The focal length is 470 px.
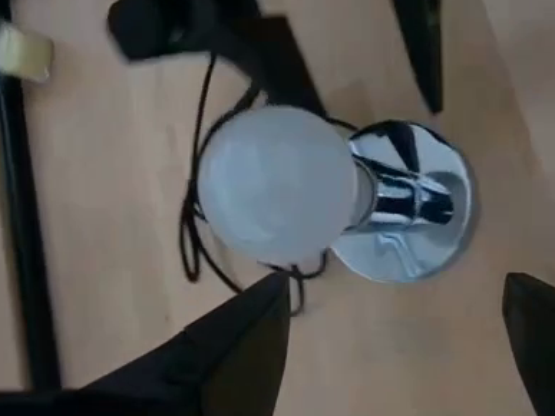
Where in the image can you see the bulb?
[277,187]

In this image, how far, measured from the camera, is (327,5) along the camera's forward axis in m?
0.314

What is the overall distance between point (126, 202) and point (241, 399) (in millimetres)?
374

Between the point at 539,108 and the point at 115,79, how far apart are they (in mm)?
362

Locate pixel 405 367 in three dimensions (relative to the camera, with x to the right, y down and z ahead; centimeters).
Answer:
(7.7, 9.6, 27.0)

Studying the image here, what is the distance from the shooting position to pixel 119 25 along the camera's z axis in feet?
0.701

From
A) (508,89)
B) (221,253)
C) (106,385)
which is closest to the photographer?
(106,385)

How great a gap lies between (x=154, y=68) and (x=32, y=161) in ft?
0.619

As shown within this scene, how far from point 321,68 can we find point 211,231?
0.487 ft

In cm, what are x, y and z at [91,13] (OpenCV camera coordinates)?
(-17.4, -18.4, 47.2)

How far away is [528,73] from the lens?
234mm

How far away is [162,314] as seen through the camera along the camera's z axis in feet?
1.291

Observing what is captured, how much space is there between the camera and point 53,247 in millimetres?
487

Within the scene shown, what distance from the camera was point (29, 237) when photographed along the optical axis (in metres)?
0.500

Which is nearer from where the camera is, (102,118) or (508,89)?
(508,89)

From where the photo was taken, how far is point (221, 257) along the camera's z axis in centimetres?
36.2

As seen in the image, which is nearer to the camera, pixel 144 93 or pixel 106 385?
pixel 106 385

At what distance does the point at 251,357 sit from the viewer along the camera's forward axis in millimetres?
79
